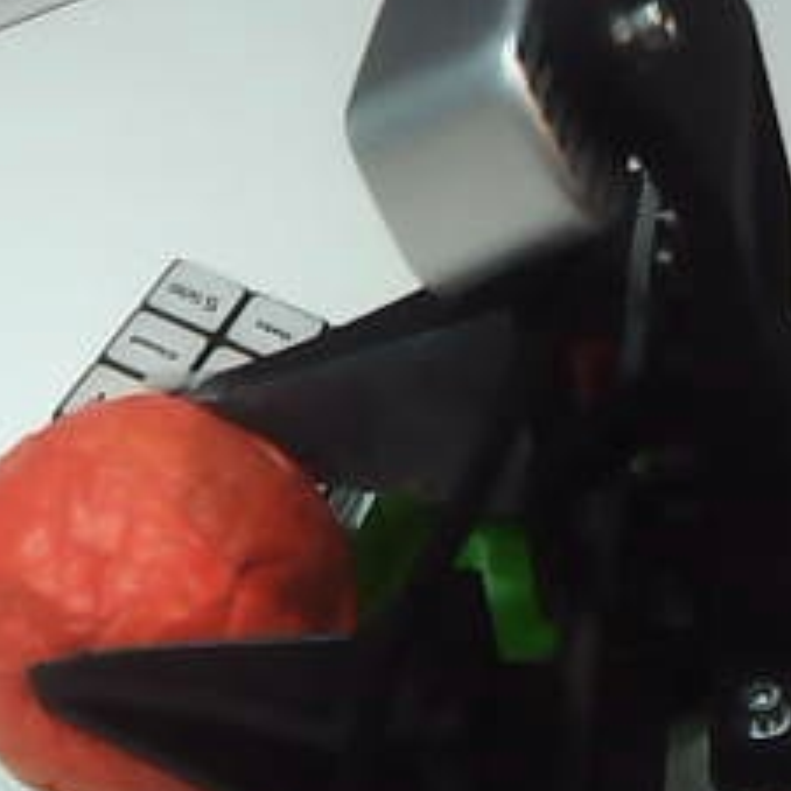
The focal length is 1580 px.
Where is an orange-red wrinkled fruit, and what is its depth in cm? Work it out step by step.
Position in the image: (145, 519)
Edges: (3, 761), (253, 437)
Apparent size = √((253 − 3)² + (761 − 437)²) = 409 px
Actual size ≈ 6.8 cm
Depth = focal length × actual size ÷ apparent size = 1580 × 6.8 ÷ 409 = 26.3 cm
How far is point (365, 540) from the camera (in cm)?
30.3
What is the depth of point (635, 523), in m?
0.22
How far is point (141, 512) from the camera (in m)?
0.25
